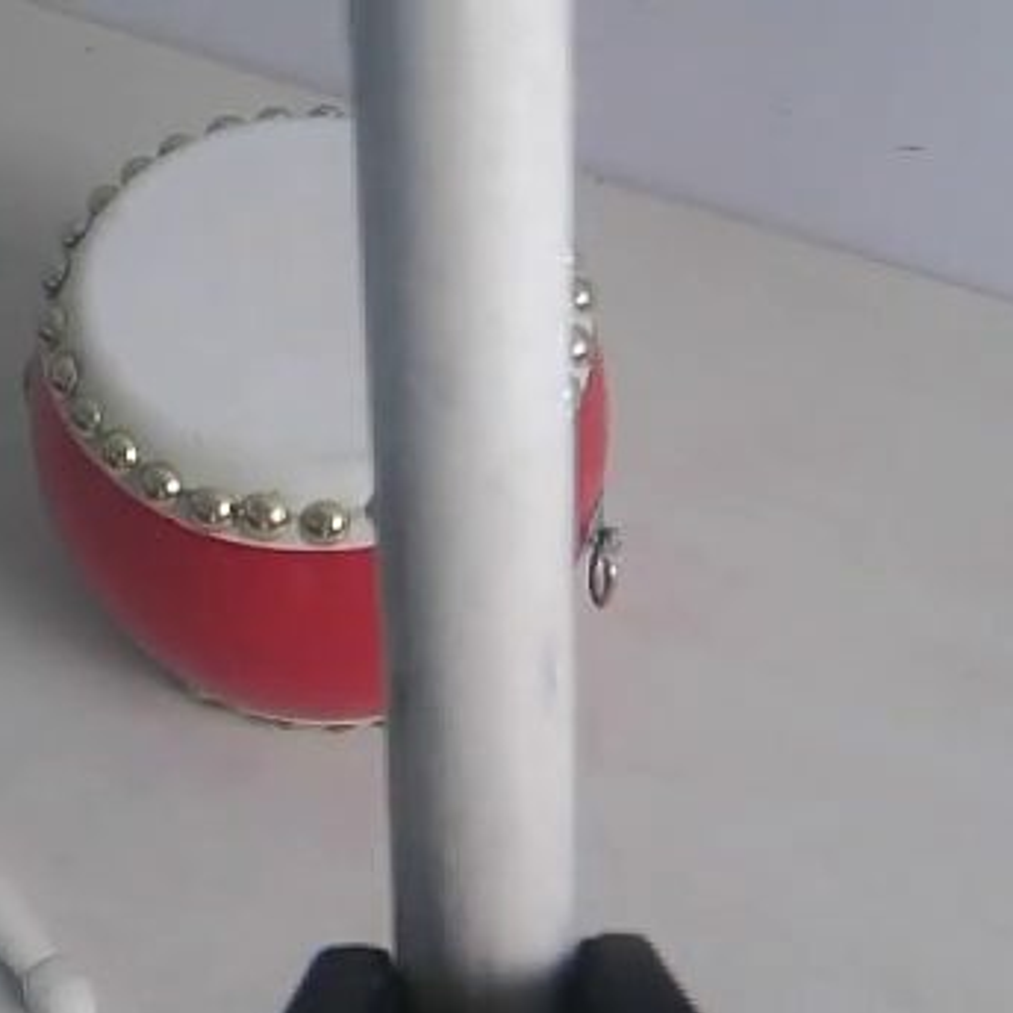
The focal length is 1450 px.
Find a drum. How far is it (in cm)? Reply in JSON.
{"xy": [198, 369], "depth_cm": 30.2}
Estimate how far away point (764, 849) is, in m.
0.37
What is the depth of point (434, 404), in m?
0.09
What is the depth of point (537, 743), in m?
0.10
